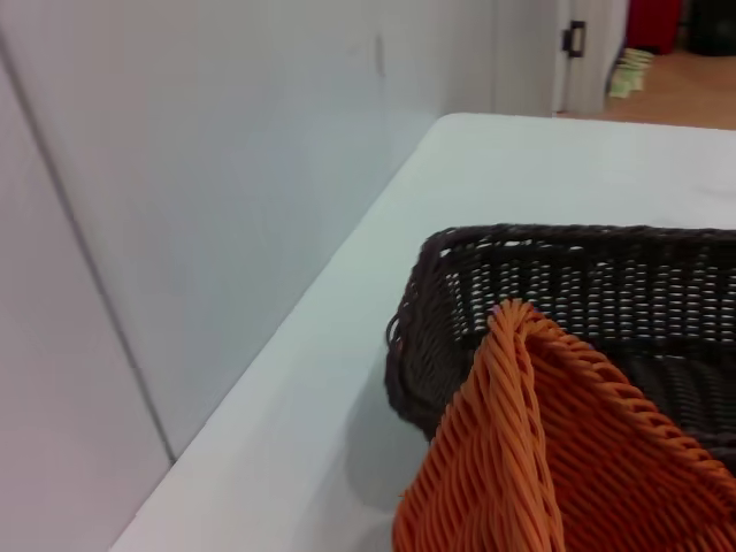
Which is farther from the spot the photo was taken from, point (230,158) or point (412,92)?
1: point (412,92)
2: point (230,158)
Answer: 1
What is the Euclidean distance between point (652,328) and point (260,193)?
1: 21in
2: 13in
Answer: 2
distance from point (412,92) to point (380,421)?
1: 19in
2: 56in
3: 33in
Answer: 1
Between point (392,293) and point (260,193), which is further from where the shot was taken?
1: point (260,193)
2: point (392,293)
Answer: 2
